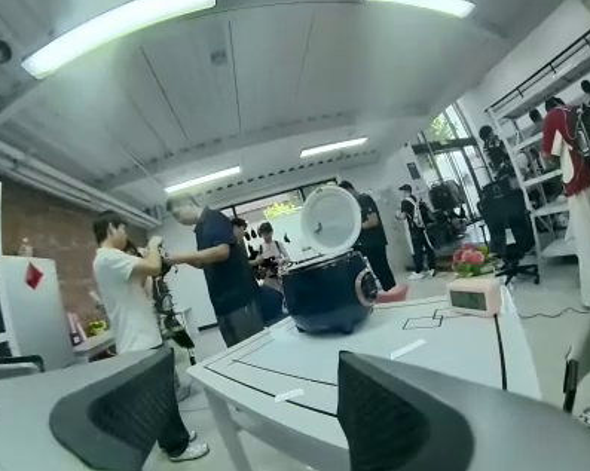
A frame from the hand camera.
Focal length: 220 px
Pixel column 396, row 242 vs pixel column 213, row 128, which is nearer the lens?
pixel column 213, row 128
how far away is pixel column 153, row 104 from the camera in this shot
[metres] Number only.
1.75
Give the depth of pixel column 187, row 286 relative to the camera. [metres] Number only.
3.91
Tell me how far into the scene pixel column 369, row 300 sits, measured from the camera. [metres] Number only.
0.63
Pixel column 424, row 119: less than 8 meters from camera? Return a boolean.
True
